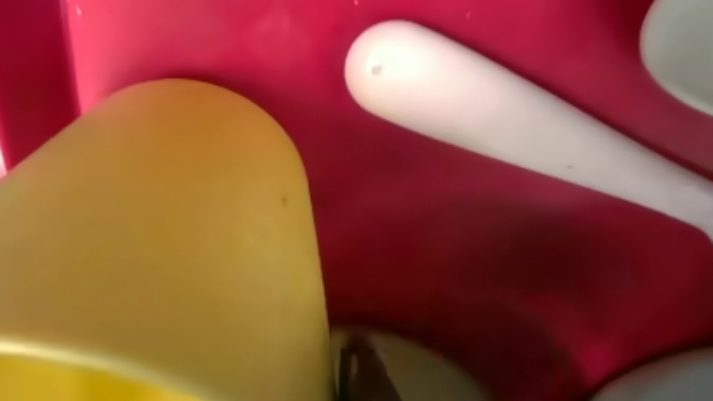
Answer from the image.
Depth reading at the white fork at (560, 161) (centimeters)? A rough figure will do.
14 cm

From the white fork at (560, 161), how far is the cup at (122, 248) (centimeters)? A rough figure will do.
11 cm

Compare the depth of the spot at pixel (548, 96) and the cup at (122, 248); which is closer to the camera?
The cup at (122, 248)

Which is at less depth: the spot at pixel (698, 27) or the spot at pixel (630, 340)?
The spot at pixel (698, 27)

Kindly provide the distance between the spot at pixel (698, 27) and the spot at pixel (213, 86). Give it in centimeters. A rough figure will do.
10 cm

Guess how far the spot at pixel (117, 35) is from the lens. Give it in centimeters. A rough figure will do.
12 cm

